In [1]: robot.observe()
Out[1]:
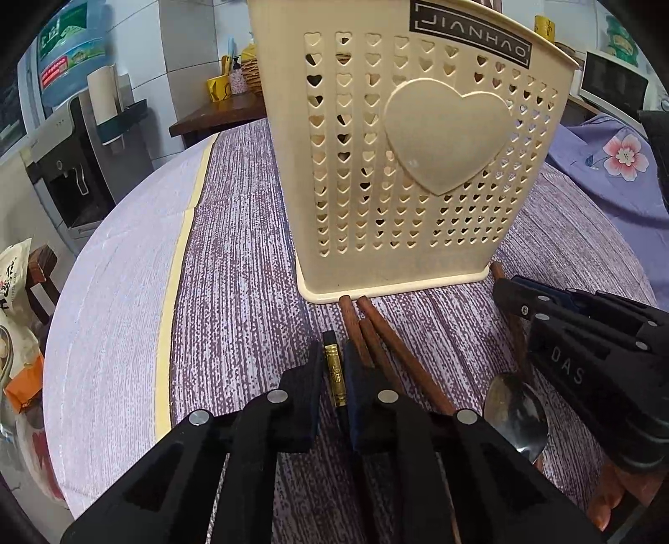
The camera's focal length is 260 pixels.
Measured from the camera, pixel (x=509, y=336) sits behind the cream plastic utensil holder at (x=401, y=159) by 4.5 cm.
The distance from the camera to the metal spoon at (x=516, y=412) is 9.5 cm.
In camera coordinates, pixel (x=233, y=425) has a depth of 6.8 cm.
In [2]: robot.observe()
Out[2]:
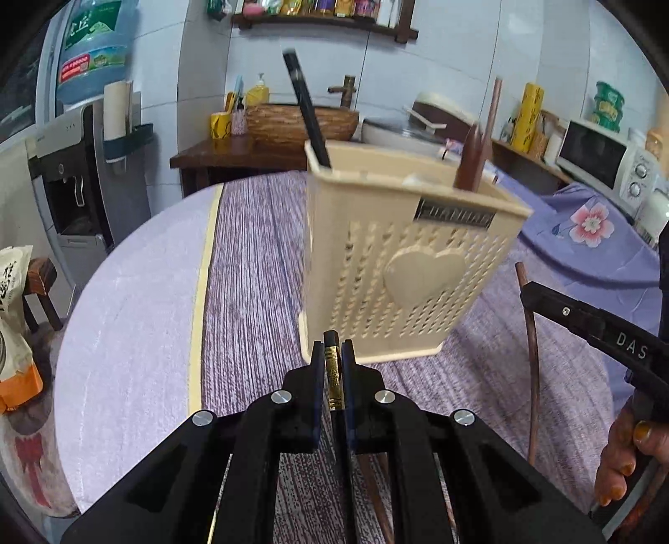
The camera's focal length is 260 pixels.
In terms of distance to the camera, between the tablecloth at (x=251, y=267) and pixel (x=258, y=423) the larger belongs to the tablecloth at (x=251, y=267).
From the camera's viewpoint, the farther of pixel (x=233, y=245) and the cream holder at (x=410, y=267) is pixel (x=233, y=245).
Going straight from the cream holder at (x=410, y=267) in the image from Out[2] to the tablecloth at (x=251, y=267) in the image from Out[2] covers 19.2 cm.
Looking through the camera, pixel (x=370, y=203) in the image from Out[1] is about 10.1 cm away.
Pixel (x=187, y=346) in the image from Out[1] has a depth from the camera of 12.9 cm.
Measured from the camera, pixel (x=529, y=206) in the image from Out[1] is 22.1 cm away.
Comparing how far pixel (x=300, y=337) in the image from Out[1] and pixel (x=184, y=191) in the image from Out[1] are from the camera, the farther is pixel (x=184, y=191) in the image from Out[1].
